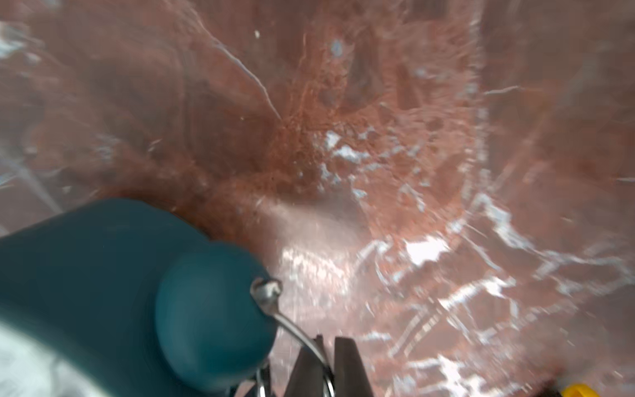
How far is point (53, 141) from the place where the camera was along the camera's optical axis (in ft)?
0.33

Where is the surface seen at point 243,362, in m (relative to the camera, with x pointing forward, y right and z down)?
(0.084, -0.022, 0.045)

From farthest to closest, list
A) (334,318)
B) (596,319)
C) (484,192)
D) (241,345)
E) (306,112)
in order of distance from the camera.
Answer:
(596,319) → (334,318) → (484,192) → (306,112) → (241,345)

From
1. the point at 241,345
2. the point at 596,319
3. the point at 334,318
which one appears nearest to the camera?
the point at 241,345

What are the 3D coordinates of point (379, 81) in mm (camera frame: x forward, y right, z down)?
(103, 23, -41)

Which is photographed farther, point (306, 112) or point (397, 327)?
point (397, 327)

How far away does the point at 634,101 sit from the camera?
11.7cm

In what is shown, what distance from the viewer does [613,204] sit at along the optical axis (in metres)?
0.14

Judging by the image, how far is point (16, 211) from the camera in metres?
0.11

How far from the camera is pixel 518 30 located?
10.1cm

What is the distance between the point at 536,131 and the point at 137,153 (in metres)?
0.16

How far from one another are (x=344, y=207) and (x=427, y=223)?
1.62 inches

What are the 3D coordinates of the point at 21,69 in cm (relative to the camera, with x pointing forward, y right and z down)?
(9.2, -9.3, -3.8)

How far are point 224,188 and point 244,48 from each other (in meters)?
0.05

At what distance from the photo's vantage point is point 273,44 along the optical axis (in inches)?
3.76

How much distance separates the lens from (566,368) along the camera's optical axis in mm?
191

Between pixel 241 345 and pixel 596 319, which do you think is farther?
pixel 596 319

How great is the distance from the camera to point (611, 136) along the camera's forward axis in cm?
12.3

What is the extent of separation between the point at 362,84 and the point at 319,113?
1.9 centimetres

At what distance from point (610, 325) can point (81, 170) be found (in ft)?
0.99

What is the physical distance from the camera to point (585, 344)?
0.18m

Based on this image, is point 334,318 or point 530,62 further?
point 334,318

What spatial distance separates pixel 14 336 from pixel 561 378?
291 millimetres
